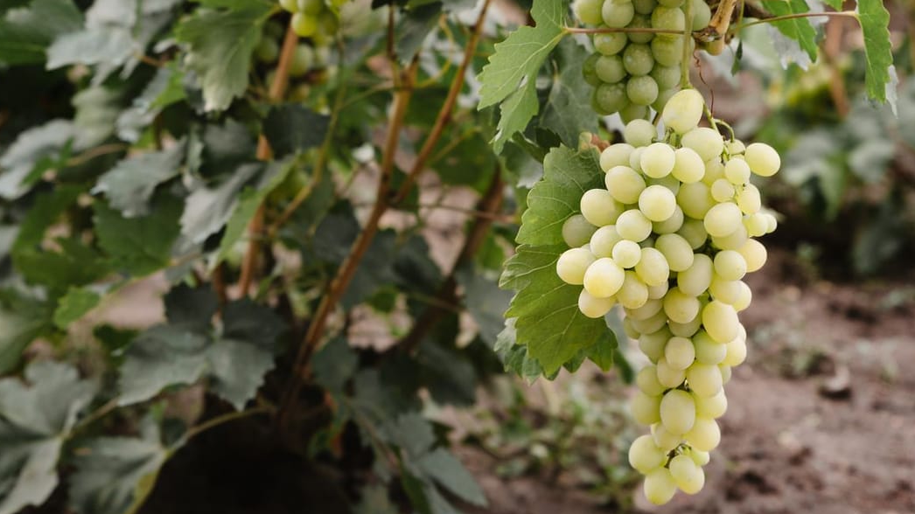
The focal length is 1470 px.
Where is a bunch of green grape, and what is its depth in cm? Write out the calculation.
Position in the image: (674, 277)
Endpoints: (664, 502), (677, 92)
Size in pixels = √((677 - 664)² + (502 - 92)²) = 410 px
Actual size ≈ 22.1 cm
Depth = focal length × actual size / size in pixels = 1470 × 22.1 / 410 = 79.2 cm
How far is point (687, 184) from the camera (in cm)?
78.8
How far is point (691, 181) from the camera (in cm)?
78.4
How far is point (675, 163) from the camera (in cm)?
78.7
